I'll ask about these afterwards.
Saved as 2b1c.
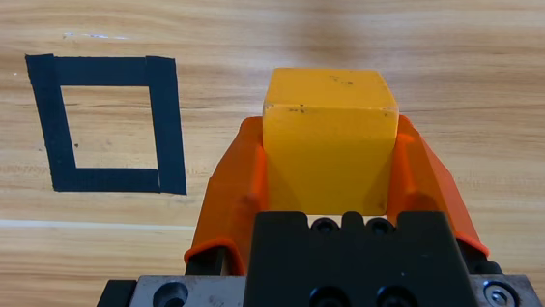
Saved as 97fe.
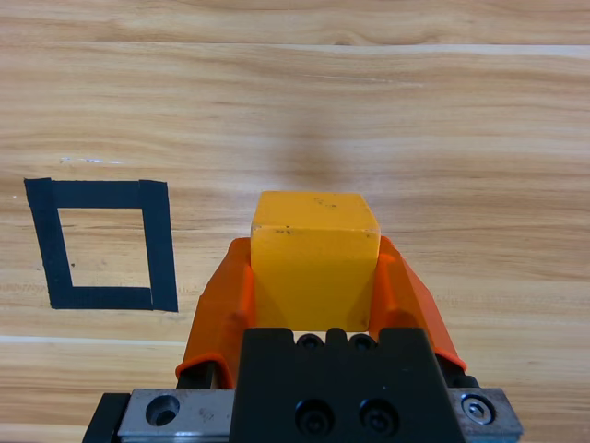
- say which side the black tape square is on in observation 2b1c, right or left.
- left
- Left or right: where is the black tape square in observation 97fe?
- left
